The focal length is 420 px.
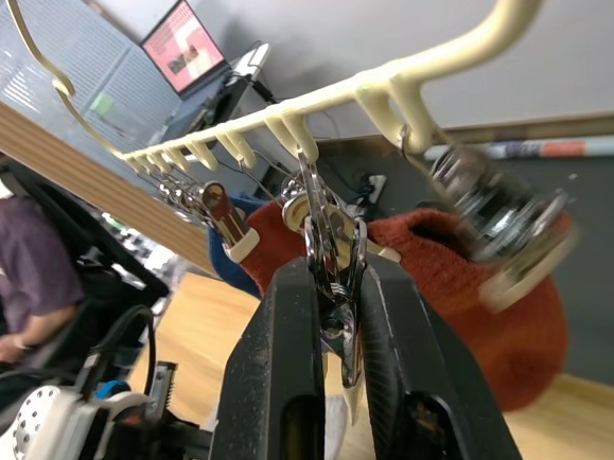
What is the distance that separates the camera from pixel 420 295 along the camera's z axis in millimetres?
77

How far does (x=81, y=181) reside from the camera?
505 mm

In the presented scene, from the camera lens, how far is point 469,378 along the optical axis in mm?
64

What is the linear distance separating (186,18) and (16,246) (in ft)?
2.701

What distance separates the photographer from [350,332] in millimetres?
95

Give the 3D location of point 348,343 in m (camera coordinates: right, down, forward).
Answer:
(0.009, 0.026, 0.096)

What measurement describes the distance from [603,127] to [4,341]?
1736 millimetres

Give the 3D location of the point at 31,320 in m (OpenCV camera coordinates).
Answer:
(-0.770, 0.253, 1.127)

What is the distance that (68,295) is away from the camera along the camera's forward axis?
111.9 centimetres

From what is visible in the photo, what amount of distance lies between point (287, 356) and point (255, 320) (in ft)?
0.052

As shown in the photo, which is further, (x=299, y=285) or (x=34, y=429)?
(x=34, y=429)

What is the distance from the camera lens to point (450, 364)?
0.064 meters

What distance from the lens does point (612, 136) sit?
3.227 feet

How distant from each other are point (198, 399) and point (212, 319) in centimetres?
10.6

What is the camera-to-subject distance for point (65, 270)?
1119mm

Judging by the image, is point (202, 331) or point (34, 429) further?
point (202, 331)

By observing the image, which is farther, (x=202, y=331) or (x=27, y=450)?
(x=202, y=331)

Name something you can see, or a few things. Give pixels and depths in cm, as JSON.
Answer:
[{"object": "metal clip", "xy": [329, 257], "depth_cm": 9.6}, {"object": "seated person", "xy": [21, 279], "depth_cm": 108.3}]
